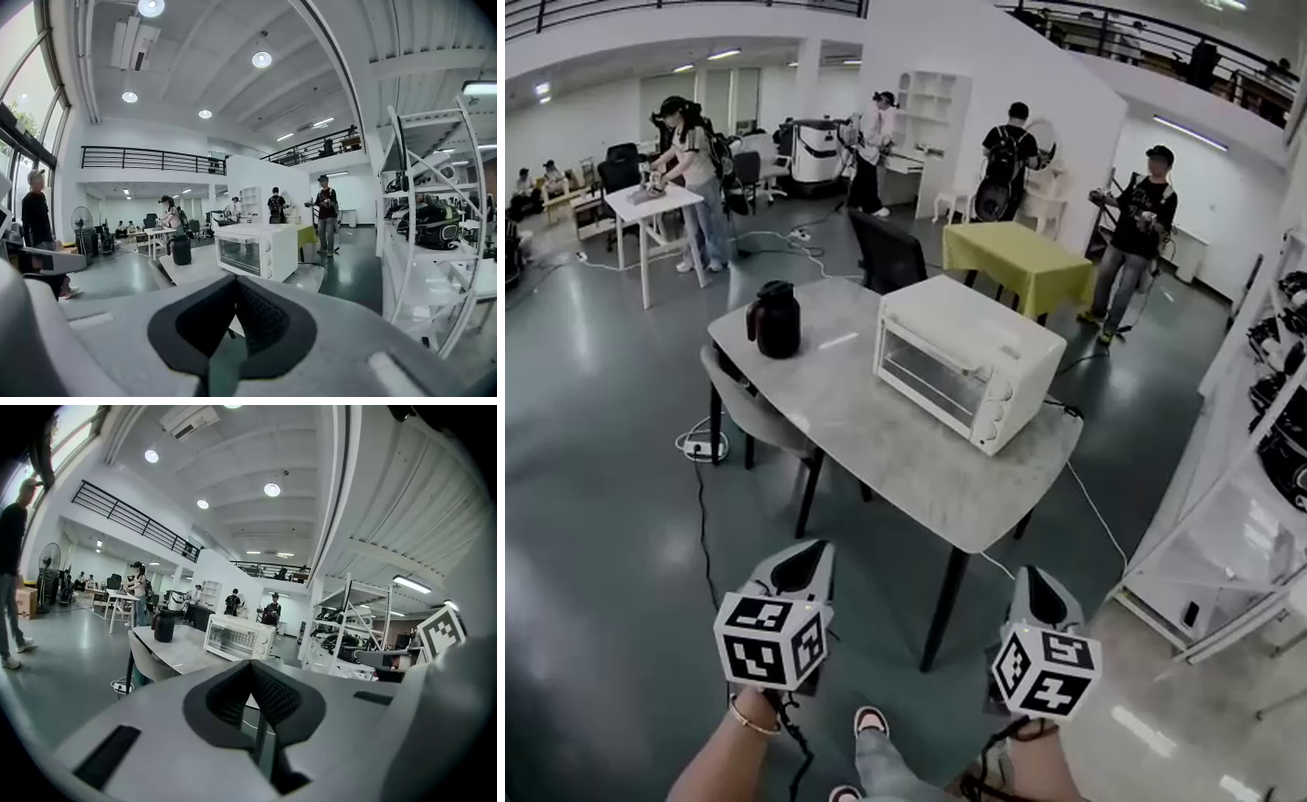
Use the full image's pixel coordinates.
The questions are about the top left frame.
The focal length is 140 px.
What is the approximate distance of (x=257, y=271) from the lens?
620mm

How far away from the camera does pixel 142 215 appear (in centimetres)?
601.0

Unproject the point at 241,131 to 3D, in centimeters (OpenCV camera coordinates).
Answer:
(-37.8, -357.2, 704.5)

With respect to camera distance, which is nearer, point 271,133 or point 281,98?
point 281,98

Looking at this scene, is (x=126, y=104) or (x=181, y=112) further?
(x=181, y=112)

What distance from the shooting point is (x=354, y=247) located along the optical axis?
282.5 cm

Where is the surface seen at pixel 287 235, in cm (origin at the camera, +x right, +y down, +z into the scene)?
(18.9, 17.5, 64.5)

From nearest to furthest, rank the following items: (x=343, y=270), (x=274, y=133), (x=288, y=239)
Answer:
(x=288, y=239) → (x=343, y=270) → (x=274, y=133)

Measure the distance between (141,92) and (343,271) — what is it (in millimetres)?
7608

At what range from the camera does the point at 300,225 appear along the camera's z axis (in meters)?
2.251

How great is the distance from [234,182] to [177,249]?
518.1 centimetres

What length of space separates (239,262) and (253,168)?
15.913 feet

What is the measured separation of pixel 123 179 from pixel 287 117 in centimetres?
739.6

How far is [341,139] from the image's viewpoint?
4.578 metres

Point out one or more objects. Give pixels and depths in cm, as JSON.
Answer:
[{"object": "toaster oven", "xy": [255, 250], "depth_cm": 63.6}]

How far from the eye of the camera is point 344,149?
4532 mm

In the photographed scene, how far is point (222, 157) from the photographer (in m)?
6.975

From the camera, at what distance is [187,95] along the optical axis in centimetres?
453.0
